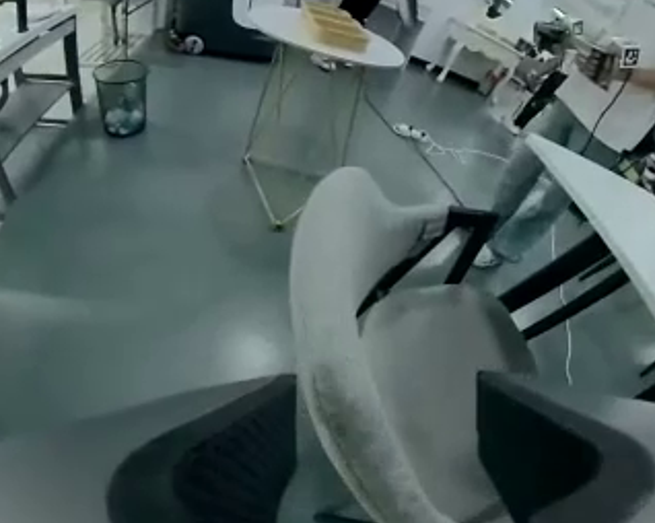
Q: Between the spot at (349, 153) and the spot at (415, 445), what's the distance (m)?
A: 1.456 meters
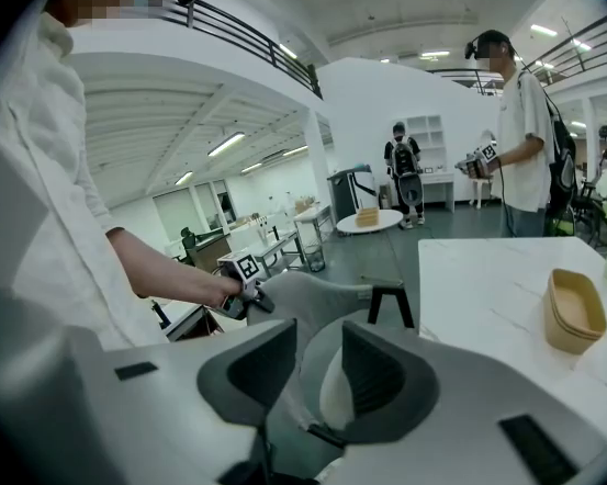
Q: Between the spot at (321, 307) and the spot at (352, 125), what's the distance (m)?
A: 3.792 meters
